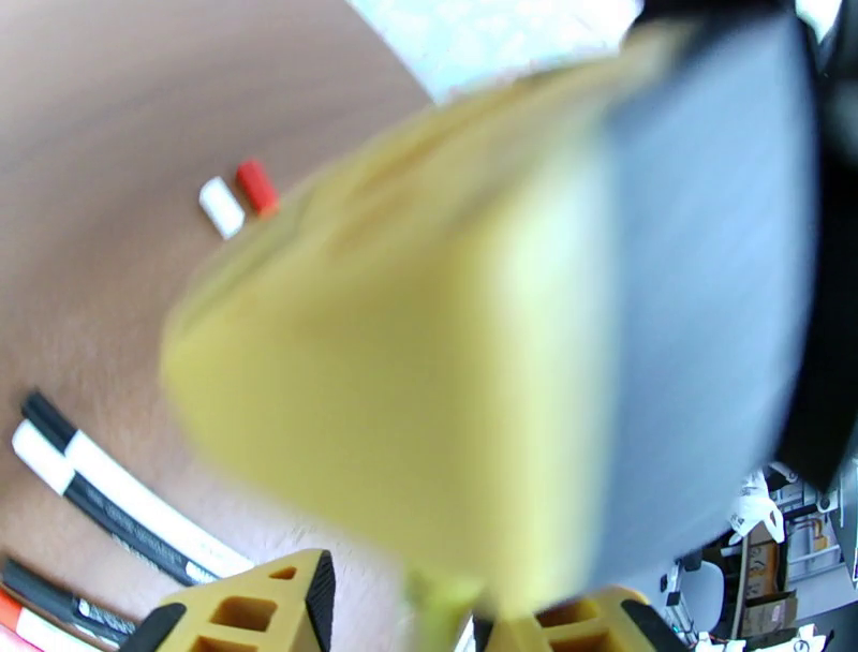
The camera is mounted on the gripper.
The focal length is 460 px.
**Question:** Pulling the white cap at <223, 208> toward the side edge of the photo it's farthest from: left or right?
**Answer:** right

**Question:** Which way should I slide the picture under the crop box to centre the white cap at <223, 208>, right or left?
**Answer:** right

